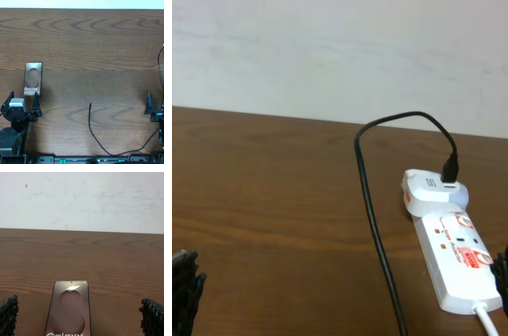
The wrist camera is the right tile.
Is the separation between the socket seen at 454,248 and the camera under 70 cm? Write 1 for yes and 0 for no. 1
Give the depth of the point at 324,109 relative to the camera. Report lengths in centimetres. Roughly 61.4 cm from the viewpoint.
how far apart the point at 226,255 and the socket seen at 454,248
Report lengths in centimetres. Roughly 23.2 cm.
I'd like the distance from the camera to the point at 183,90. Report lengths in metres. Approximately 0.588 m.
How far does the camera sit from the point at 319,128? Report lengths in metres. Looks like 0.583 m.
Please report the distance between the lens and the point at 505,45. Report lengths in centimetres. It's roughly 55.2 cm from the lens.
